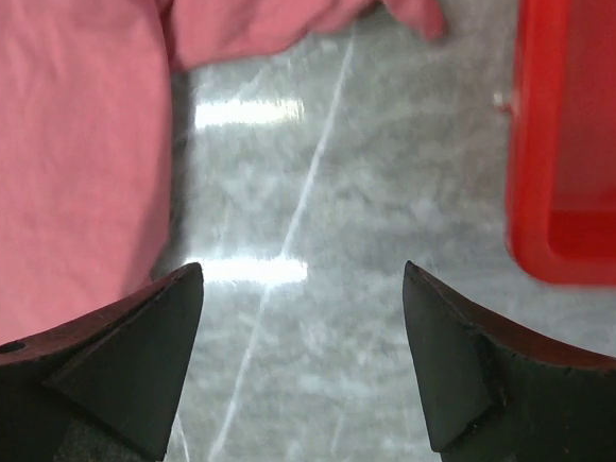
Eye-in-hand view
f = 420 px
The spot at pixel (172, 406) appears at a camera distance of 12.1 cm.
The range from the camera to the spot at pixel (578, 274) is 16.3 cm.
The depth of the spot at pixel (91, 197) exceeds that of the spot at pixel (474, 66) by 5.1 cm.
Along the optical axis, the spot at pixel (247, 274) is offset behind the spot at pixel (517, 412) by 21.0 cm.
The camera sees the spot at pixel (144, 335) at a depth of 10.2 cm.
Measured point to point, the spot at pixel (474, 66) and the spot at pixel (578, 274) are 12.5 cm apart.
